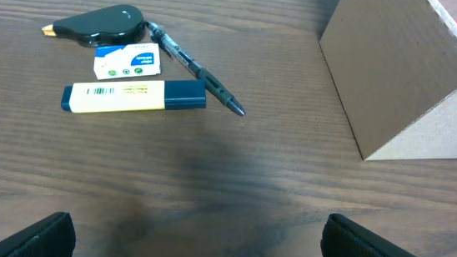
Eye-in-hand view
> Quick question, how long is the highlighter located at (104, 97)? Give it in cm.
About 11.3 cm.
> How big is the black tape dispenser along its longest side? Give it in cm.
About 10.0 cm.
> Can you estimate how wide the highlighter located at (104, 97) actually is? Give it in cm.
About 2.5 cm.
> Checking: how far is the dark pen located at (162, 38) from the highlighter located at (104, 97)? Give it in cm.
About 8.6 cm.
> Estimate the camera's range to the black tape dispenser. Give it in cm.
About 25.3 cm.
